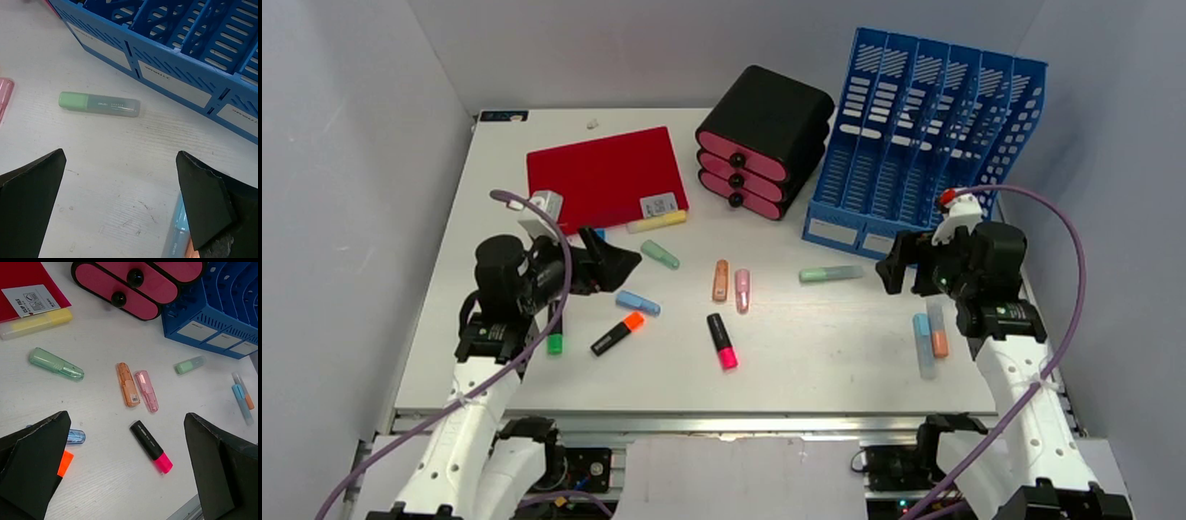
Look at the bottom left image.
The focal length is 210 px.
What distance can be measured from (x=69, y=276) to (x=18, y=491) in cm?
42.2

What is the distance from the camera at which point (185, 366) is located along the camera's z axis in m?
0.488

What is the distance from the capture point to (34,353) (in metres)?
0.315

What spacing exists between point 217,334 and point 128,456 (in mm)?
359

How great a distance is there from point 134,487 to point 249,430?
405mm

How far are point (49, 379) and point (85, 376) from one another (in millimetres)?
59

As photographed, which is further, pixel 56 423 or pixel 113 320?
pixel 113 320

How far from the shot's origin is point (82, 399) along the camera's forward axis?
0.346 m

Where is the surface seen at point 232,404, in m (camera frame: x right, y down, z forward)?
(0.287, 0.038, 0.572)

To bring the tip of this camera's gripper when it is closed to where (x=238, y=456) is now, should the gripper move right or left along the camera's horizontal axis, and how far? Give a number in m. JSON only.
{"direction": "right", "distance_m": 0.041}

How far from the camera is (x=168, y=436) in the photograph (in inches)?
16.38

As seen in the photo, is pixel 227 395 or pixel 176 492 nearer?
pixel 176 492

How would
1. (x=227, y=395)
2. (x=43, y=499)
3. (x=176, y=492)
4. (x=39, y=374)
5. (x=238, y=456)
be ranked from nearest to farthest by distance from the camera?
(x=238, y=456) → (x=43, y=499) → (x=39, y=374) → (x=176, y=492) → (x=227, y=395)

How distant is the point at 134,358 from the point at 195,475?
0.332 m

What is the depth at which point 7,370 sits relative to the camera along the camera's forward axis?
0.983ft

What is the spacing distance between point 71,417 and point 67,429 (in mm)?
187

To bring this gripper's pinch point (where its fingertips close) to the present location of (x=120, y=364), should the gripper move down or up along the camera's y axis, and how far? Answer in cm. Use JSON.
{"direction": "up", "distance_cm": 6.8}

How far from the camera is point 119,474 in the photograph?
0.339 metres

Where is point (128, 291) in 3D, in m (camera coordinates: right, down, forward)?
(0.000, -0.191, 0.403)

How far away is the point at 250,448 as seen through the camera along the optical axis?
3.24 inches

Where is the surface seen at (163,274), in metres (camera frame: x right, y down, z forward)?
(0.060, -0.204, 0.367)

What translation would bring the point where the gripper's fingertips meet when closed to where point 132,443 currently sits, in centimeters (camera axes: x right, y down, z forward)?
(0.8, 7.4, 22.0)

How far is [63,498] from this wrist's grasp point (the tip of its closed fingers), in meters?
0.207

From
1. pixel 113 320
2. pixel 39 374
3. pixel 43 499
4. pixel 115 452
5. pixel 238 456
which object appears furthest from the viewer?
pixel 113 320

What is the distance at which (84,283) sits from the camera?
403 mm

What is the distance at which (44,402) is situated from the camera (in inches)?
12.31

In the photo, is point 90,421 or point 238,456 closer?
point 238,456
